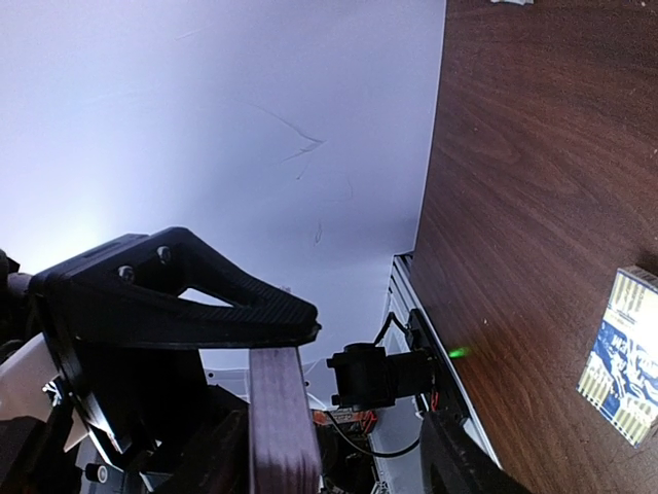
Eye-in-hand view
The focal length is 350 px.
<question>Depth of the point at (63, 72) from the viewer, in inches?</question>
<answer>13.7</answer>
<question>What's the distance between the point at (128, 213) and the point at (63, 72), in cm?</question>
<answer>24.9</answer>
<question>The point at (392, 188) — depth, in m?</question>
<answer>0.536</answer>
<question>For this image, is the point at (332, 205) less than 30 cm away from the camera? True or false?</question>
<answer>False</answer>
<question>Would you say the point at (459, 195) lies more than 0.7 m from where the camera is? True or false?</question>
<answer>False</answer>
